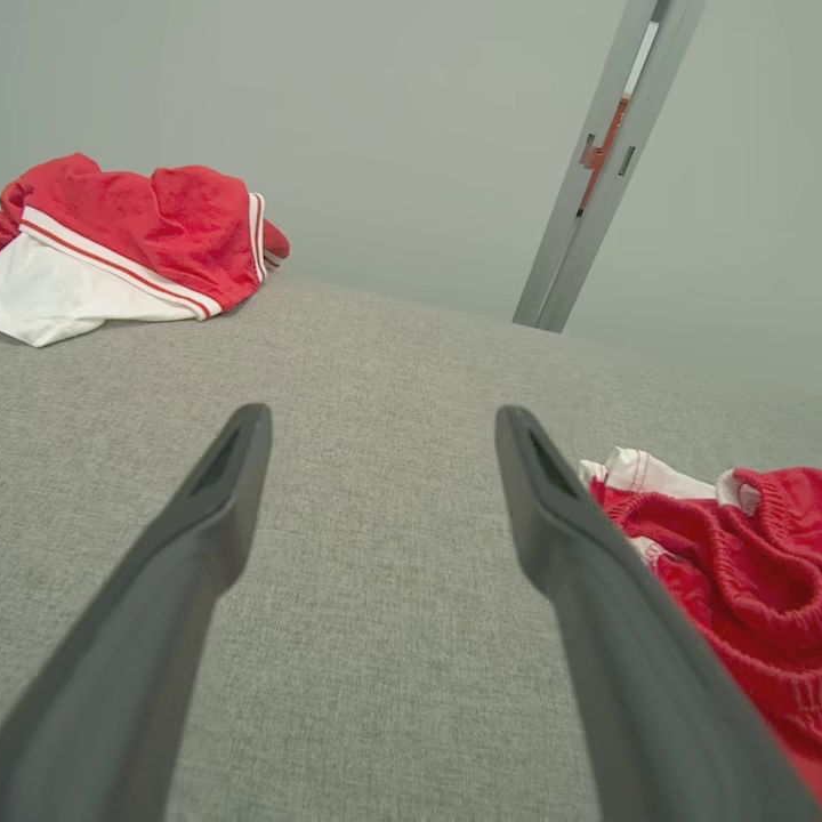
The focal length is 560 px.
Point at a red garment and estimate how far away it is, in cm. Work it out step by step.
Position in the image: (180, 220)
Edges: (1, 208), (285, 256)
Size in the image = sqrt((285 - 1)^2 + (256 - 208)^2) = 288 px
Real size ≈ 22.5 cm
Distance from the camera = focal length * real size / size in the image = 560 * 22.5 / 288 = 43.8 cm
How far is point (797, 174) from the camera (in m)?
0.656
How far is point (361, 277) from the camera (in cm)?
77.9
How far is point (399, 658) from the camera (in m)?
0.203
